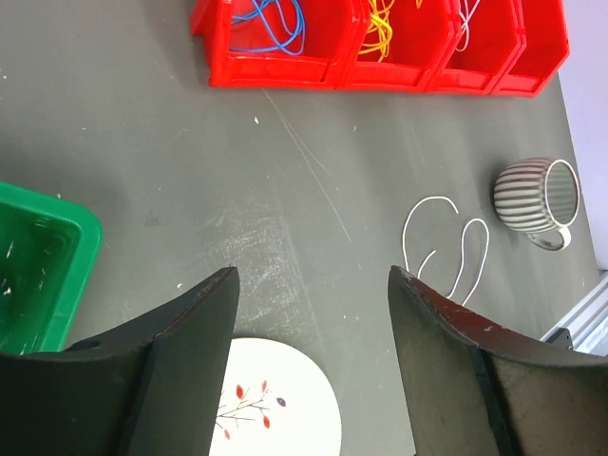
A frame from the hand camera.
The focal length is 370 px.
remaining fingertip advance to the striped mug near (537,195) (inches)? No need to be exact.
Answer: 10 inches
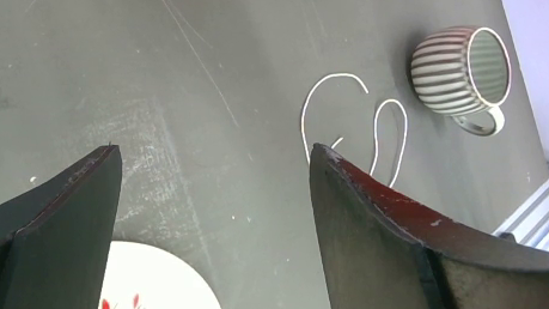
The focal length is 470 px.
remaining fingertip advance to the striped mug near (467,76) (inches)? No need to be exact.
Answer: 10 inches
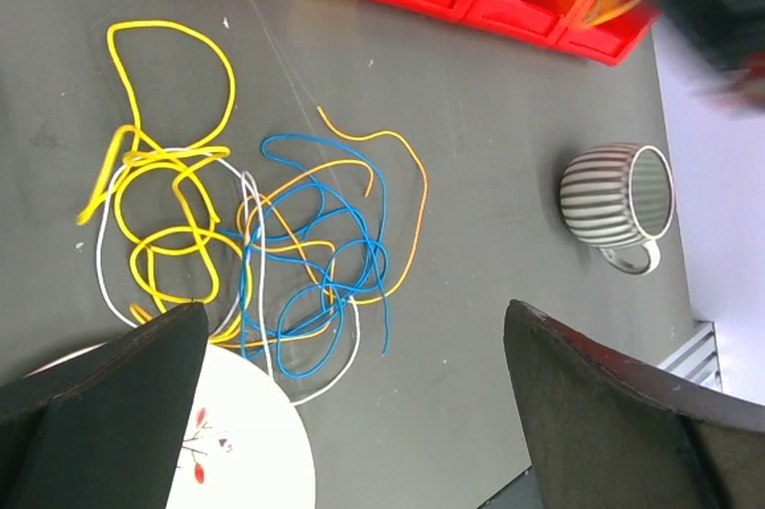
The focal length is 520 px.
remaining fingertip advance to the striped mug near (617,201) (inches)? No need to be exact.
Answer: 10 inches
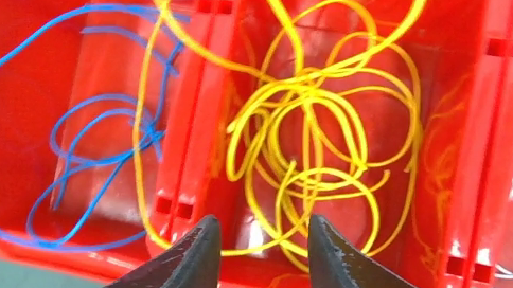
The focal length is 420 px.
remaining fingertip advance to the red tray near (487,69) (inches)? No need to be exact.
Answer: 2 inches
